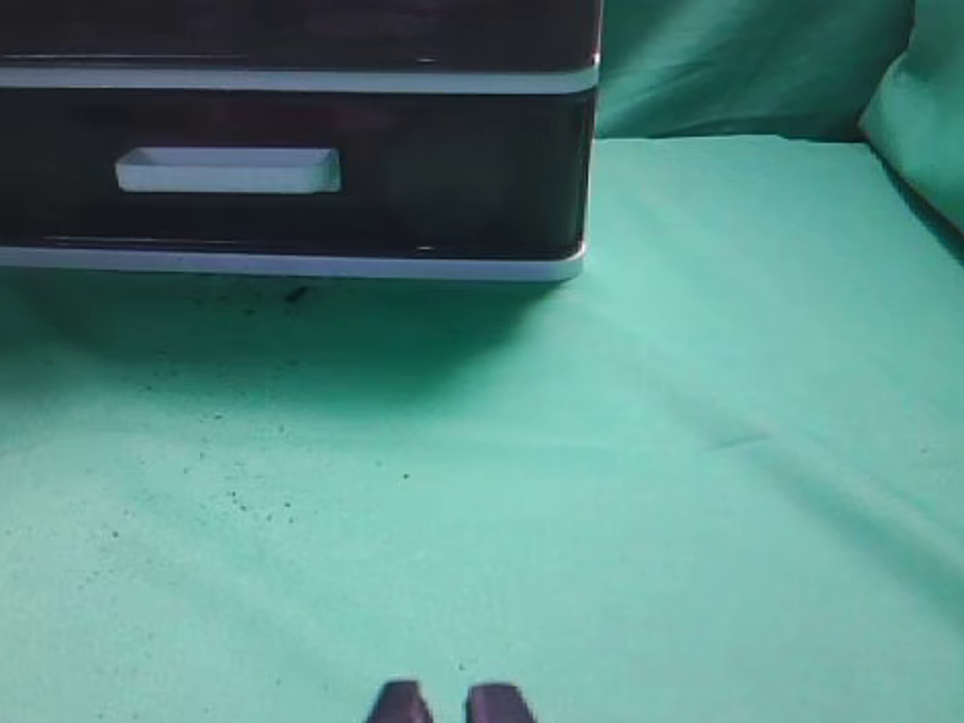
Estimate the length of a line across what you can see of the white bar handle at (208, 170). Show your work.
Real size ~ 9.8 cm
Endpoints: (115, 170), (340, 170)
Size in the image = 340 - 115 = 225 px
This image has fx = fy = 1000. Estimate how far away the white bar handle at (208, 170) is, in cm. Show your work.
Distance = focal length * real size / size in the image = 1000 * 9.8 / 225 = 43.6 cm
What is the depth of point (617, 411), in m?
0.385
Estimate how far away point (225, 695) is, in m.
0.275
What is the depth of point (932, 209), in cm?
54.9
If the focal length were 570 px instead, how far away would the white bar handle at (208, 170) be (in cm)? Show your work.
Distance = focal length * real size / size in the image = 570 * 9.8 / 225 = 24.8 cm
